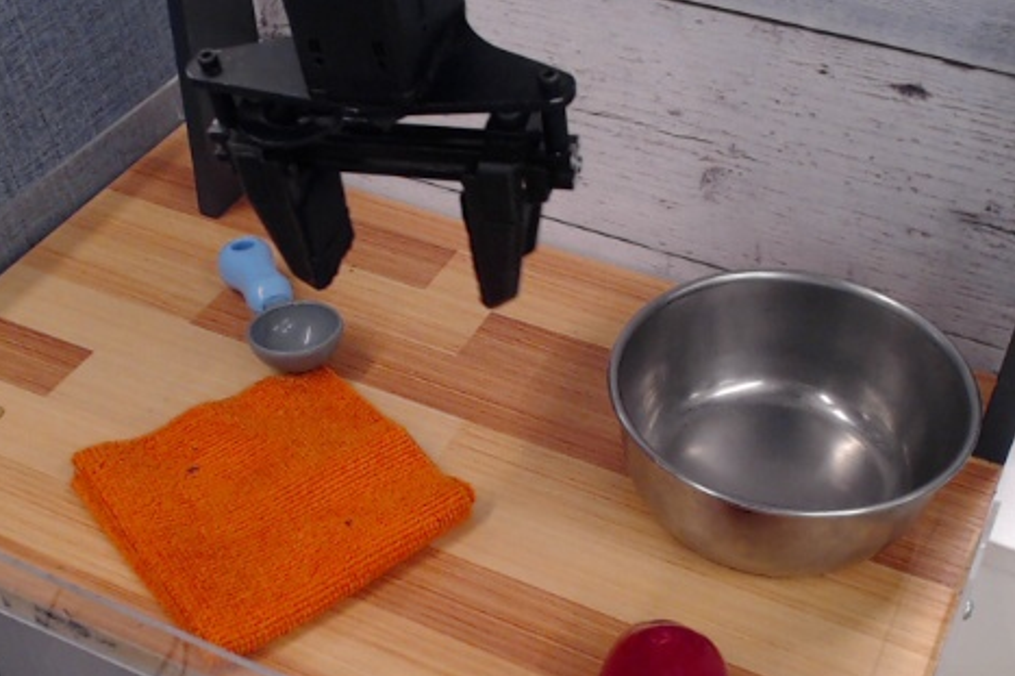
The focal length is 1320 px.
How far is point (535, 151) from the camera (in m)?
0.333
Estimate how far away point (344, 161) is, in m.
0.350
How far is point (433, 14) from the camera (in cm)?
32.5
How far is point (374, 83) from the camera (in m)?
0.318
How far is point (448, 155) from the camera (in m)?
0.338
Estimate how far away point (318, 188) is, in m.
0.369
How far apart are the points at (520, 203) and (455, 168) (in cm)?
2.1
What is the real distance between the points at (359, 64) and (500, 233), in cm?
5.6
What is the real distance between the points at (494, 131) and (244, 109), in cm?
6.9
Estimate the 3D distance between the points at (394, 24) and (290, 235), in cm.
7.9
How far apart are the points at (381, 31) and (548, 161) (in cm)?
5.3
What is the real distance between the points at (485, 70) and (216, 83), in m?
0.070
